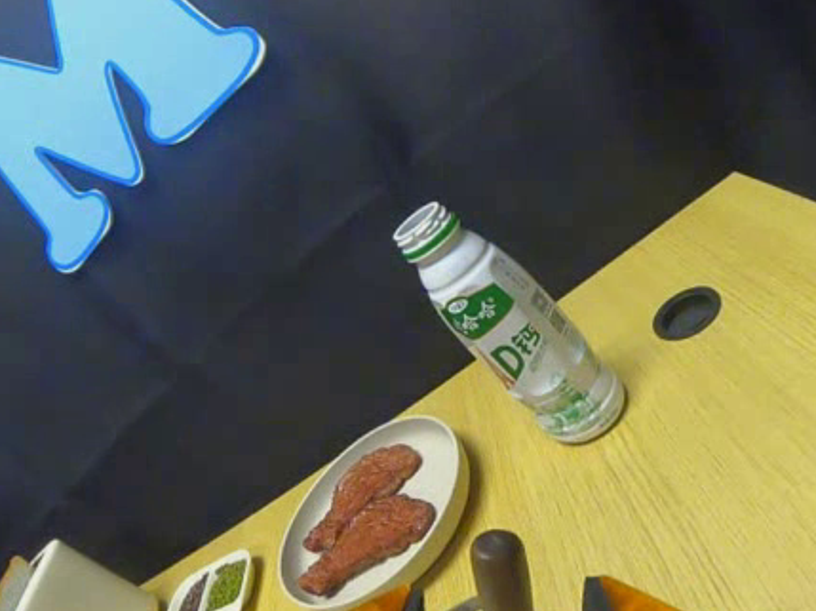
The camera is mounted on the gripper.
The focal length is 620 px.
How wide does the hand have to open to take the bottle? -> 56 mm
